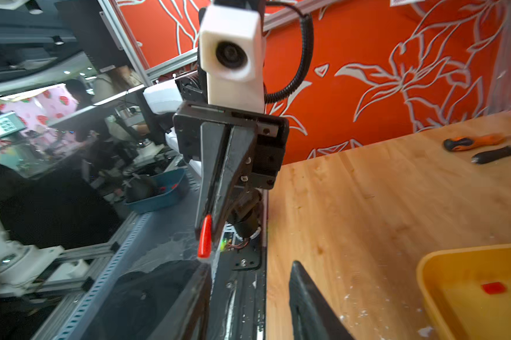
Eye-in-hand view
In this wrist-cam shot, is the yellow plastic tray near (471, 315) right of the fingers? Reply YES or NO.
YES
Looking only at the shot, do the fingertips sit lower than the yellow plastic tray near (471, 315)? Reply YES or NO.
NO
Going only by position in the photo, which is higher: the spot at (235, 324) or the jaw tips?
the jaw tips
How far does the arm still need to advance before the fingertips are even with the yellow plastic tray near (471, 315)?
92 mm
